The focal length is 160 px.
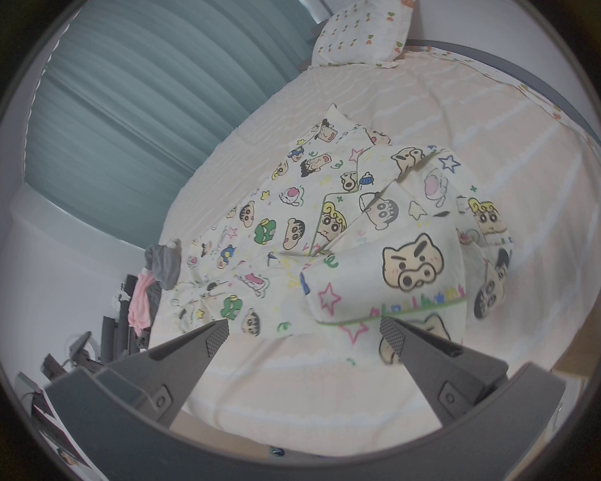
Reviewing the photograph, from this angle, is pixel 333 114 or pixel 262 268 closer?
pixel 262 268

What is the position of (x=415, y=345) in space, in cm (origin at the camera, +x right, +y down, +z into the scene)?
(5.2, 4.6, 5.5)

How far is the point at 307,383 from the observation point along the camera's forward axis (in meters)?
0.151

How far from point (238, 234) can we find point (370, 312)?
295 mm

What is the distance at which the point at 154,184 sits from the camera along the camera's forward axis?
50.37 inches

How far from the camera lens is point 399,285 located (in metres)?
0.117

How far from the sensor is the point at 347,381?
5.20 inches

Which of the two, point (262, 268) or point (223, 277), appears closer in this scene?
point (262, 268)

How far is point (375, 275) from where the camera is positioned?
130mm

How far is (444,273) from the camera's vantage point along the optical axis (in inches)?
3.72

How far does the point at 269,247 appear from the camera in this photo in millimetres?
266

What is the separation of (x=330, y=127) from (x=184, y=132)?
150.8 centimetres

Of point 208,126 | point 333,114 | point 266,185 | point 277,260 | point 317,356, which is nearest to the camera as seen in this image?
point 317,356

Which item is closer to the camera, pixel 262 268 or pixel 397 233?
pixel 397 233

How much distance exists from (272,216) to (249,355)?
23.1cm

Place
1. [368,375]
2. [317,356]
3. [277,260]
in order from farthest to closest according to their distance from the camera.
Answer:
[277,260] > [317,356] > [368,375]

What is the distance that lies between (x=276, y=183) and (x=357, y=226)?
198mm

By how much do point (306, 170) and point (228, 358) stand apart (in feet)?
1.158

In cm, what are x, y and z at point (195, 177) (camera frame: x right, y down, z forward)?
(-78.1, -47.4, 103.3)

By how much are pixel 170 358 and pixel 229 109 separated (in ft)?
5.244

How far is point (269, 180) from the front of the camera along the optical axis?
13.06 inches

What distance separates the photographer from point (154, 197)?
4.508 feet

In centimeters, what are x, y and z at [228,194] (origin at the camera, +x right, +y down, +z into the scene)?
(-21.9, -14.2, 46.6)
